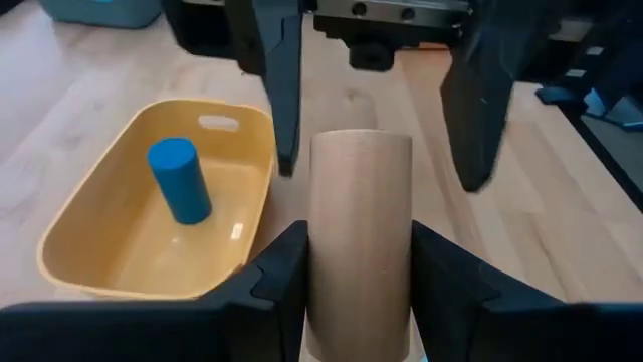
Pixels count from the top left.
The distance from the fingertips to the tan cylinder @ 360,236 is 2.8 centimeters.
